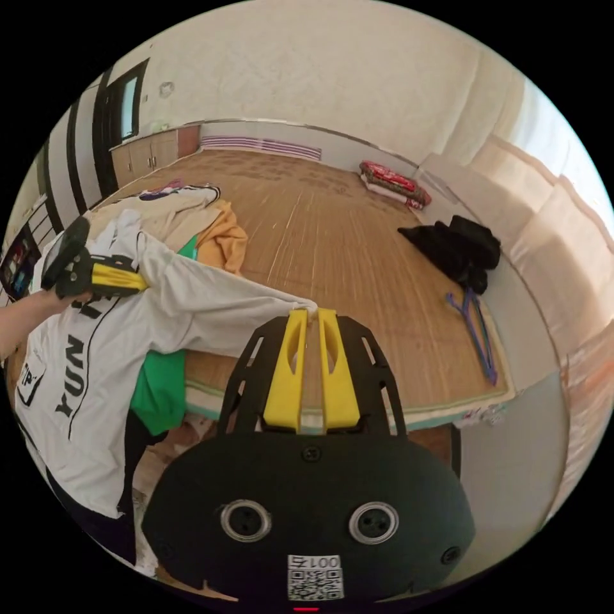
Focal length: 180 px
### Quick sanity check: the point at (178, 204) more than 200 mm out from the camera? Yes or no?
yes

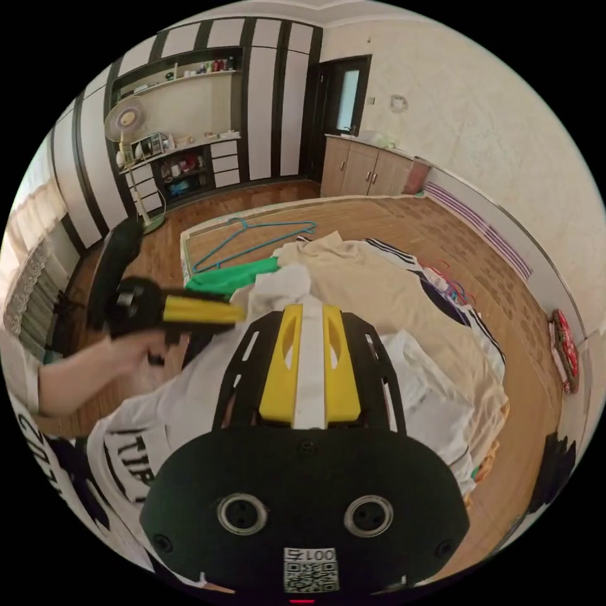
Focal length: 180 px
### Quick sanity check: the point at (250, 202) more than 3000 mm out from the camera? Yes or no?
no

